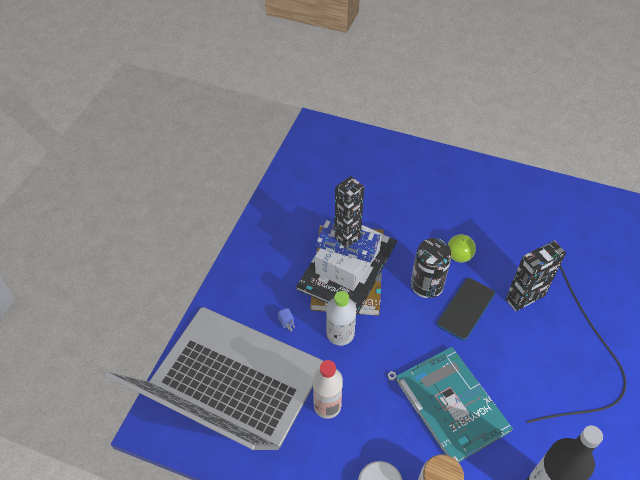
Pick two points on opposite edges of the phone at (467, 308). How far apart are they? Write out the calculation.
Actual span ≈ 7.3 cm
Edge pixels: (452, 299), (480, 317)
Apparent span = √((480 − 452)² + (317 − 299)²) = 33 px
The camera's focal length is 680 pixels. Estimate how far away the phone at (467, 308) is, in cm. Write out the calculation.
Distance = focal length × actual span / apparent span = 680 × 7.3 / 33 = 150.4 cm
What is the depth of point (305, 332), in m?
1.518
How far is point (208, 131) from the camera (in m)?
3.174
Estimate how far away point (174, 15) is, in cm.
371.3
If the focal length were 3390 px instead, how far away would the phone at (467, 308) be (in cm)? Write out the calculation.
Distance = focal length × actual span / apparent span = 3390 × 7.3 / 33 = 749.9 cm
